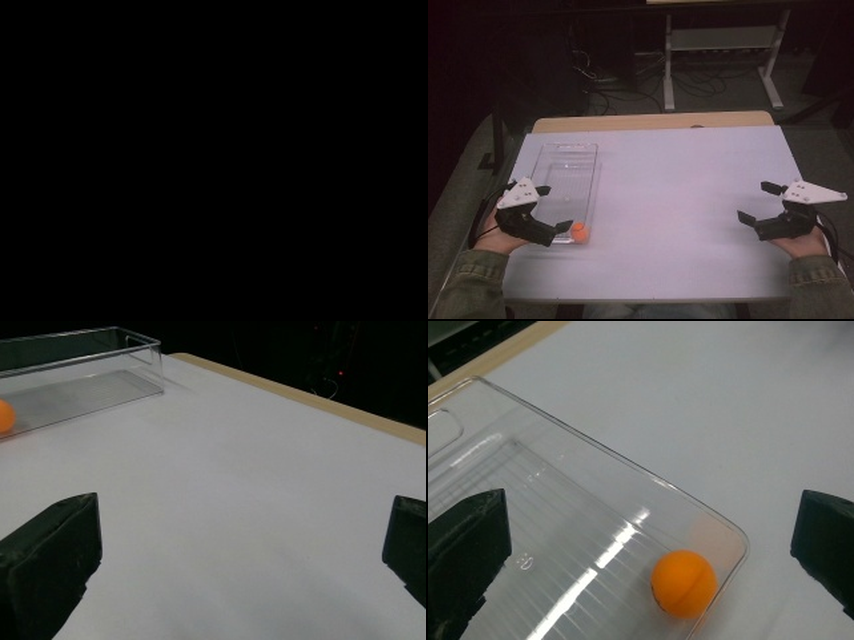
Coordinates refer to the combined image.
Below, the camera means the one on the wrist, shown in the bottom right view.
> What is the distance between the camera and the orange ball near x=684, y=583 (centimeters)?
It's 16.2cm away.
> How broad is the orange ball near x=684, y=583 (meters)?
Approximately 0.036m.
